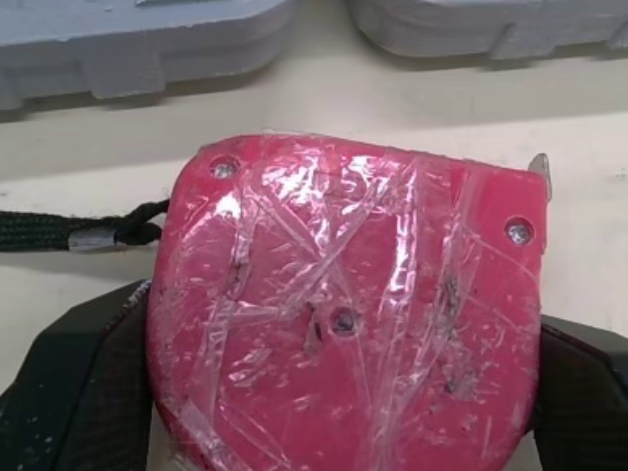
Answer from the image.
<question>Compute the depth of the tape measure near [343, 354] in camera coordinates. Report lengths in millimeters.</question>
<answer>The depth is 84 mm.</answer>
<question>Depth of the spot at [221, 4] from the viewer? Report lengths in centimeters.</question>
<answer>Roughly 10.0 cm.</answer>
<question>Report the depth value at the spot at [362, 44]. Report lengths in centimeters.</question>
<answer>12.7 cm, roughly.</answer>
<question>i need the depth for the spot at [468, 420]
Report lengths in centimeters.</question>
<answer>Roughly 8.3 cm from the viewpoint.</answer>
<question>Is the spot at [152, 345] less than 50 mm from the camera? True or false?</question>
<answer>False.</answer>
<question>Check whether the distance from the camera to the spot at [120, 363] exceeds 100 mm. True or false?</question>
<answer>False.</answer>
